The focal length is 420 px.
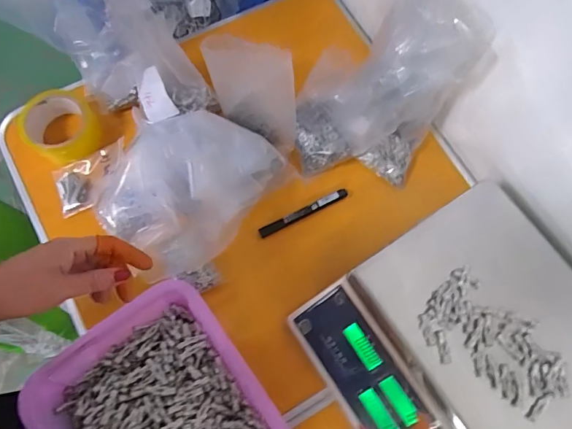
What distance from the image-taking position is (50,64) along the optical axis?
1481 millimetres

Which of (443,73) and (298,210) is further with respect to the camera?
(298,210)

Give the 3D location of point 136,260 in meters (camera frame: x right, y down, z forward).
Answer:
(-0.146, 0.045, 0.415)

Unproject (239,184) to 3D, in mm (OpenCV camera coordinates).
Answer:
(-62, -40, 566)

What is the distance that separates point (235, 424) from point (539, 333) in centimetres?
36.5

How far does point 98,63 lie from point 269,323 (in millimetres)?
462

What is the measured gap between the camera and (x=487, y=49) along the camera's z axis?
0.499 metres

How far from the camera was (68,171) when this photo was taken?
0.629 meters

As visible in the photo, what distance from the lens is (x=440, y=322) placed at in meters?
0.469

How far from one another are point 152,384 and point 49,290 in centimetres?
20.3

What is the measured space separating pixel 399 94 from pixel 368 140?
0.075m

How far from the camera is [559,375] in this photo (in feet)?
1.464

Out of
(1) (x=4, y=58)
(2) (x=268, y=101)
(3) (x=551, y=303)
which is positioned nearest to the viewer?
(3) (x=551, y=303)

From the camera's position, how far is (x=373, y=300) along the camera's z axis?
0.491 m

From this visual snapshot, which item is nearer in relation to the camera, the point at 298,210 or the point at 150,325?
the point at 150,325

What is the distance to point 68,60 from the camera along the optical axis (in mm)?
1471

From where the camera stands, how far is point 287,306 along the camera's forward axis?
2.001 ft

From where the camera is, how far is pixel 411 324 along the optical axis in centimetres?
47.6

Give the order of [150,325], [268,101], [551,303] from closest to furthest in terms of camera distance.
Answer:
[551,303], [150,325], [268,101]

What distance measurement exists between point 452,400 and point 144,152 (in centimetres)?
47.5

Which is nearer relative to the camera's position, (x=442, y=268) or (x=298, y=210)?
(x=442, y=268)

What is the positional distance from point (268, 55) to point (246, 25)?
239 millimetres

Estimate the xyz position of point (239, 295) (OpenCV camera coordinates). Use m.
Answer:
(-0.065, 0.115, 0.601)
